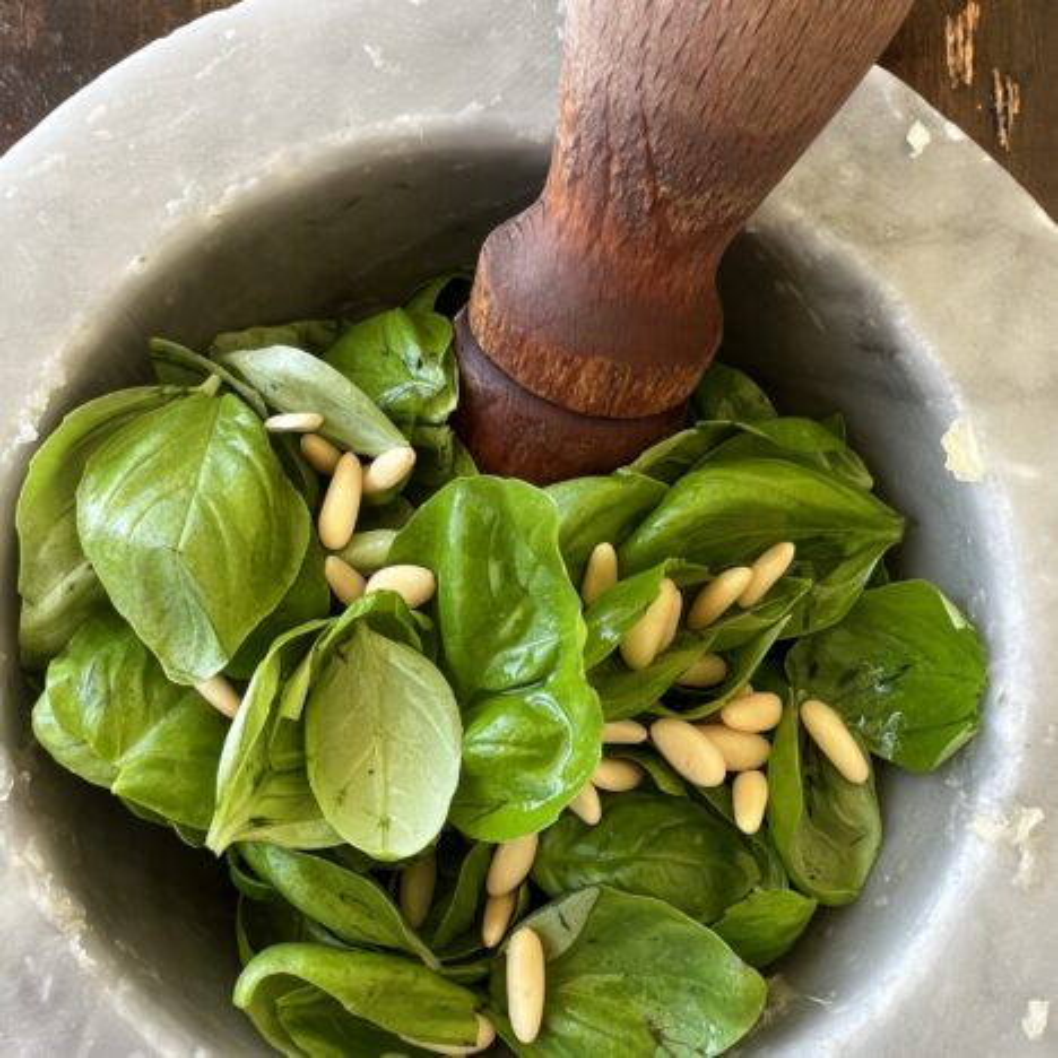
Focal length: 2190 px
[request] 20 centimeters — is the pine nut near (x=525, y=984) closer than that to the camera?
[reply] no
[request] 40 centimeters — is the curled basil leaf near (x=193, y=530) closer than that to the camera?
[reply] yes
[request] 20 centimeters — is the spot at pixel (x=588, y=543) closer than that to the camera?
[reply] no
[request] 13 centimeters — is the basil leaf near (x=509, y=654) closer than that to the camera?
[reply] no
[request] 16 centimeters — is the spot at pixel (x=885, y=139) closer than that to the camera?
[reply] no
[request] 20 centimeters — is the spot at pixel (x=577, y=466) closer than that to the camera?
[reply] no
